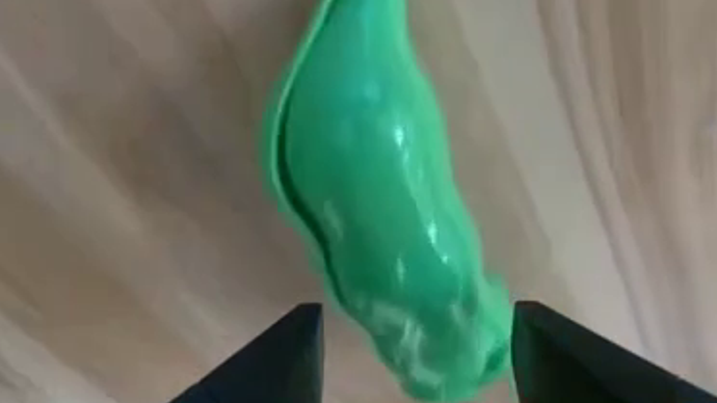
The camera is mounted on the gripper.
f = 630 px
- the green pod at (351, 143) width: 1.1 in
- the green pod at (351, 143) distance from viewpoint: 3.8 in
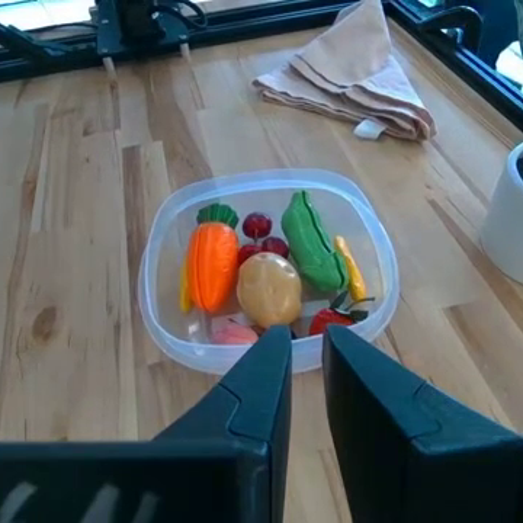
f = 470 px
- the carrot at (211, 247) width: 1.4 in
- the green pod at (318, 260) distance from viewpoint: 13.4 in
